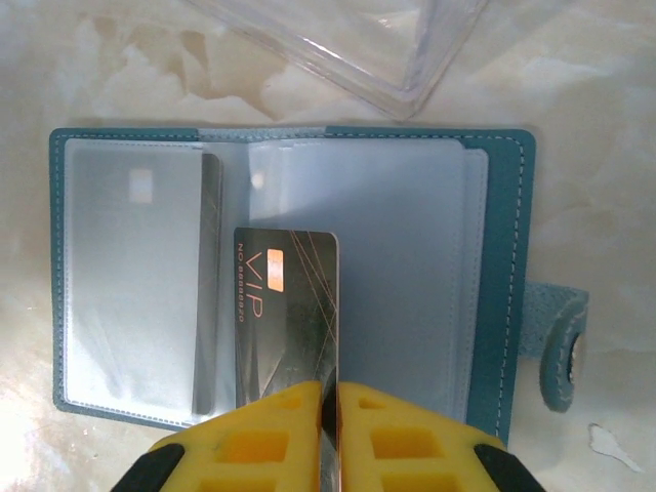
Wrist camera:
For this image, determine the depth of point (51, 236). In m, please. 0.149
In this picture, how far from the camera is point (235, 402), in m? 0.129
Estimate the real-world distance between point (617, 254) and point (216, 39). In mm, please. 138
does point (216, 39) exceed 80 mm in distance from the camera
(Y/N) Y
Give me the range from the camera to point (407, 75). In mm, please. 119
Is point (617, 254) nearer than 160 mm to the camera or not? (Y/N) Y
